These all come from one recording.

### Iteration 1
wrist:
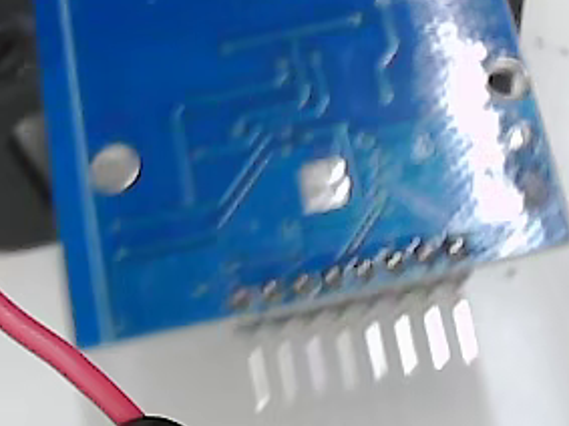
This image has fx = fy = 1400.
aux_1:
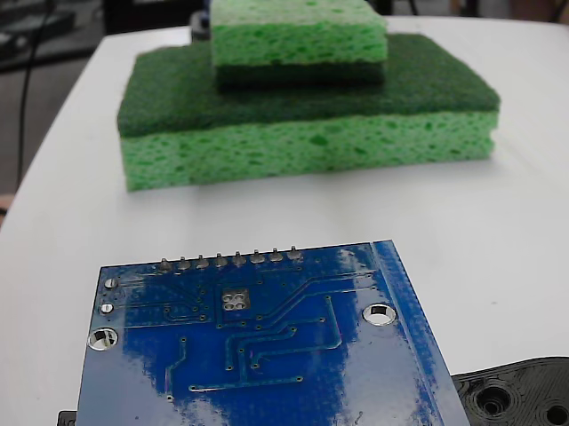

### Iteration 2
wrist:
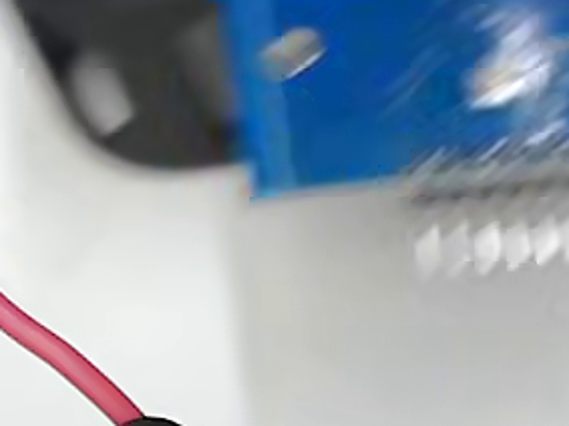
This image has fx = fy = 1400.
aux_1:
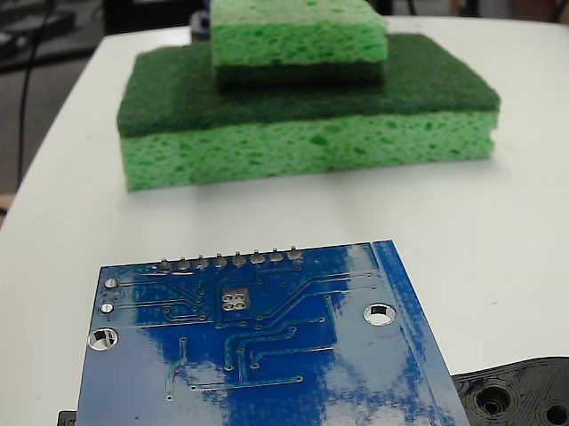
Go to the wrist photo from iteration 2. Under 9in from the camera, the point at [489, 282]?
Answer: no

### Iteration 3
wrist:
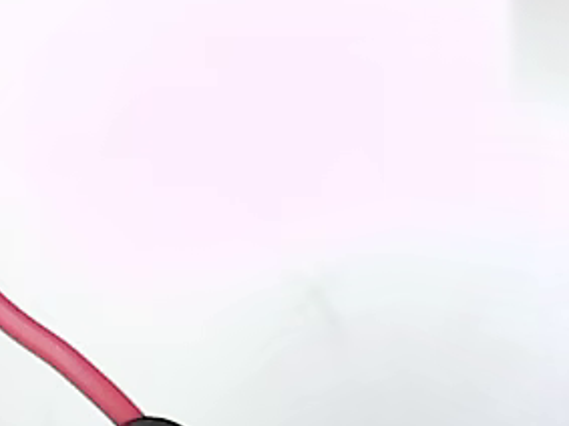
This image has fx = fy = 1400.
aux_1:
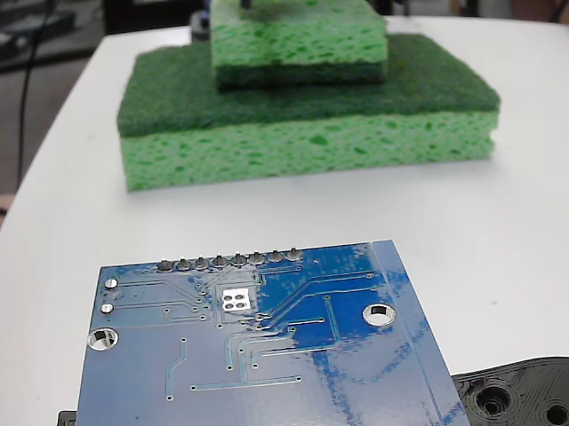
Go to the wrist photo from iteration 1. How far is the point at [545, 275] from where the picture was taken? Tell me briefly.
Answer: I'd say 12.2in.
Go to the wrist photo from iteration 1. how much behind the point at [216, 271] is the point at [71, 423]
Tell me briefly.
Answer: 2.8in, approximately.
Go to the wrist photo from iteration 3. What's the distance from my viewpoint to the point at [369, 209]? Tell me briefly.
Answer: About 11.2in.
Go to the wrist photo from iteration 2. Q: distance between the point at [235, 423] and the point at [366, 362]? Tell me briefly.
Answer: About 1.2in, straight-line.
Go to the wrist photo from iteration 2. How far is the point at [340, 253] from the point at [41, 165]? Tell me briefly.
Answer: I get 3.0in.
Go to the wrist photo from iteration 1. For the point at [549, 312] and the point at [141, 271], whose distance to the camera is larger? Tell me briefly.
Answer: The point at [549, 312] is deeper.
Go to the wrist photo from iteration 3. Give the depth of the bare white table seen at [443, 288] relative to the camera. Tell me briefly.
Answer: I'd estimate 10.9in.
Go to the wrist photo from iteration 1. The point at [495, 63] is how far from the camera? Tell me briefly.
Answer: 9.7in or so.
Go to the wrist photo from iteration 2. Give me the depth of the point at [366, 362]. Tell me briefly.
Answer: Depth: 11.7in.
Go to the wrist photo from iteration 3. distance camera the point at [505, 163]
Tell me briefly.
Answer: The depth is 11.3in.
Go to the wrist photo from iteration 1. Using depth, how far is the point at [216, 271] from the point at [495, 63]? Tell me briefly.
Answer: My estimate is 2.5in.
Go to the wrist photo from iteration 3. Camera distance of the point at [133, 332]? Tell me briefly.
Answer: The depth is 10.9in.
